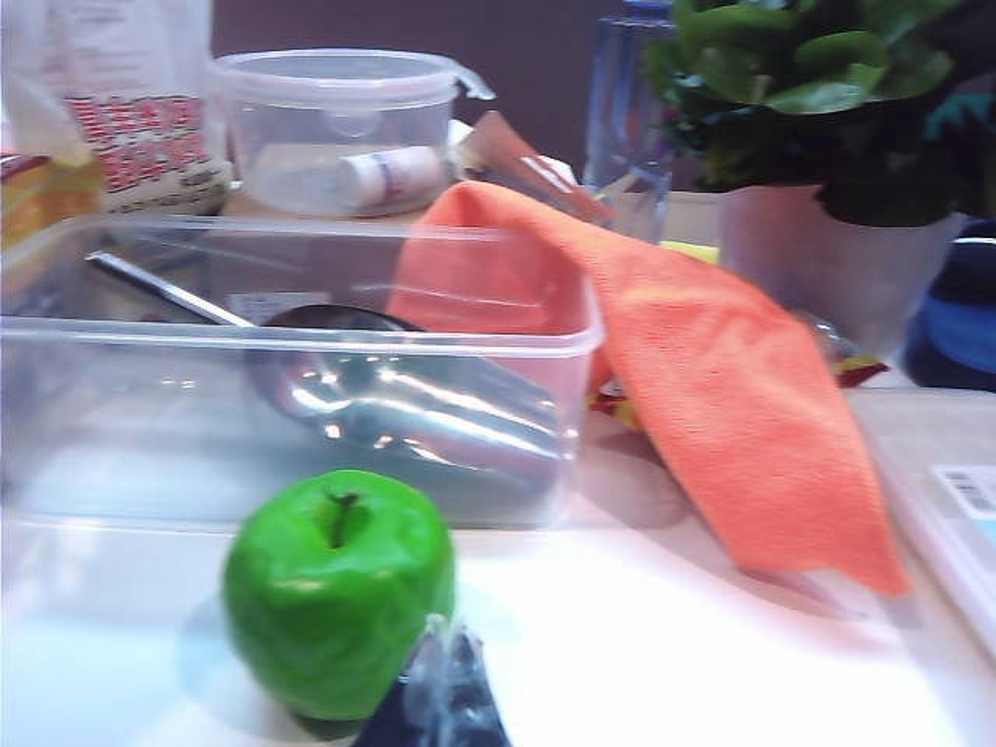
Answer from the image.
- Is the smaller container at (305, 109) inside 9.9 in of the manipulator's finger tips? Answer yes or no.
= no
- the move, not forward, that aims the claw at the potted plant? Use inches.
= 5.6 to the right, 0.6 up
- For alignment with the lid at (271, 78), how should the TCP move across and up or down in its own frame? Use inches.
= 5.3 to the left, 0.4 up
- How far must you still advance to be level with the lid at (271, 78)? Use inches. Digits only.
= 14.8
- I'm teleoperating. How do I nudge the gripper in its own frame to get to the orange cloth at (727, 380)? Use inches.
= 4.1 to the right, 3.4 down, 8.2 forward
